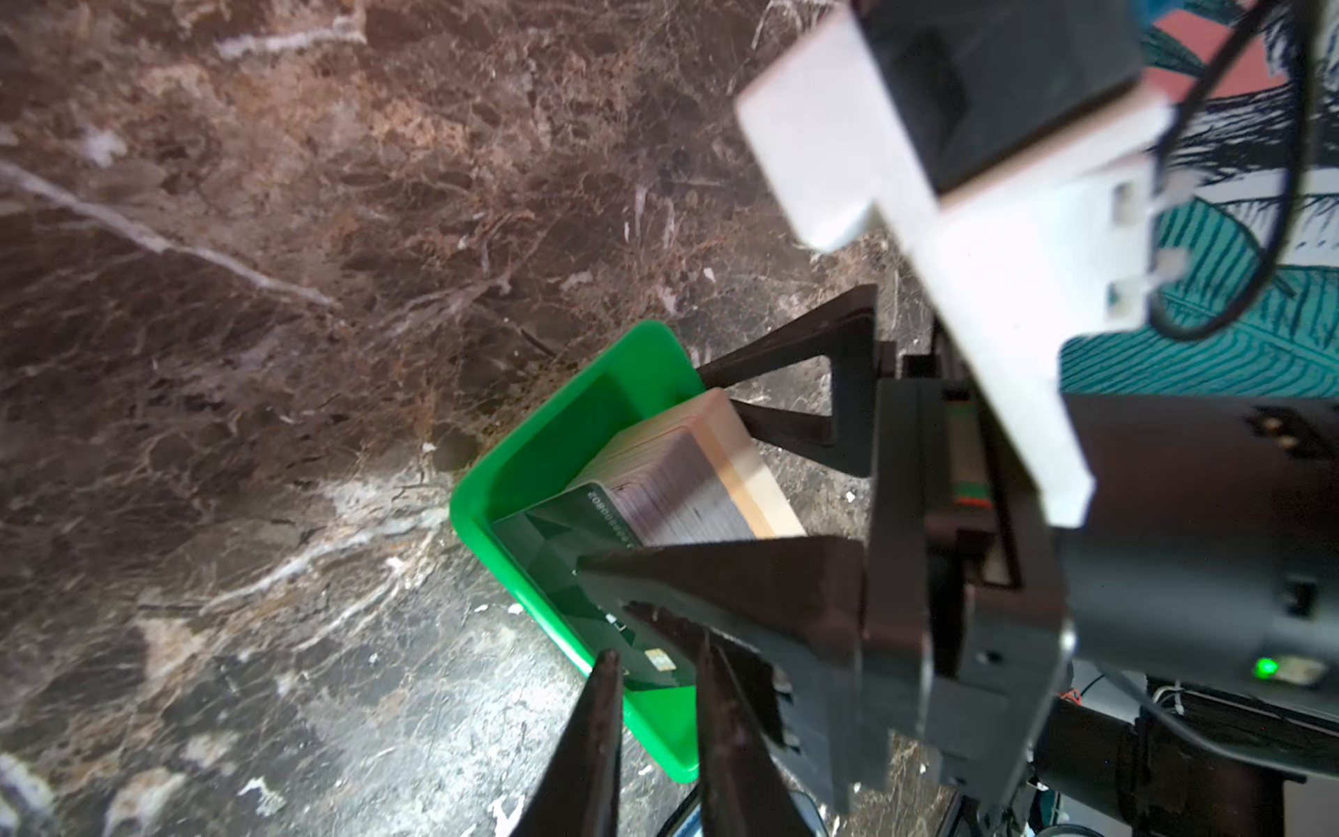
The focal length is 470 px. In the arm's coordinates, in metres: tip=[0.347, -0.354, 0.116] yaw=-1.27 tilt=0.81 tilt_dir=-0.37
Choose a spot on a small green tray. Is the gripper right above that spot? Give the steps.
Small green tray: pixel (639, 379)
Where the gripper would land: (544, 607)
Error right in the image ≈ 0.033 m
Error up in the image ≈ 0.069 m
Image right, in the arm's axes = (cos(yaw), sin(yaw)) = (cos(-1.27), sin(-1.27)) = (0.296, -0.955)
Image up, in the arm's axes = (-sin(yaw), cos(yaw)) = (0.955, 0.296)
Move = error right · image right + error up · image up = 0.033 · (0.296, -0.955) + 0.069 · (0.955, 0.296) = (0.076, -0.011) m
Goal = tip + move = (0.347, -0.354) + (0.076, -0.011) = (0.423, -0.365) m
Length of the move = √(0.076² + (-0.011)²) = 0.077 m
Lined up (within 0.02 m)? 0.077 ≥ 0.02, so no
